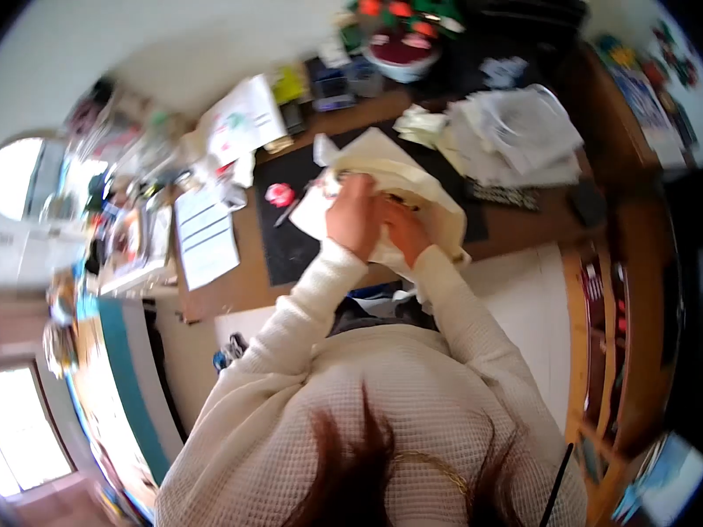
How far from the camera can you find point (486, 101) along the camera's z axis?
0.456 m

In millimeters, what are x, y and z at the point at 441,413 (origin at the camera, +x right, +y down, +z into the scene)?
(81, 133, 206)

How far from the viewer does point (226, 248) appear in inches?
25.56

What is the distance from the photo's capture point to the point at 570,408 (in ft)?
2.982

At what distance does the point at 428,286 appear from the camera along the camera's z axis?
1.347 feet

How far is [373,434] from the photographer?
0.183 m

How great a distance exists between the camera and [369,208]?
12.38 inches

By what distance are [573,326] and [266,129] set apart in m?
1.516

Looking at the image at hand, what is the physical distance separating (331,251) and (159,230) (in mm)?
696

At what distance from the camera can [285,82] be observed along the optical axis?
22.15 inches

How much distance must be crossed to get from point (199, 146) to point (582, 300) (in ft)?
5.260

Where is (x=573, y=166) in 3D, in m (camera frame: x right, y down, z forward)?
(0.509, -0.224, 0.432)

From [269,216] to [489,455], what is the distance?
61.7 cm

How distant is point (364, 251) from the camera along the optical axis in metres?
0.323

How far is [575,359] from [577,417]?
33.4cm

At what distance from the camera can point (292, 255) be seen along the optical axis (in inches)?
23.22

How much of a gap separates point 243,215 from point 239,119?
0.252 metres

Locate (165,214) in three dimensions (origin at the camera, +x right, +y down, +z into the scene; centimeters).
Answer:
(-58.7, -15.9, 70.0)
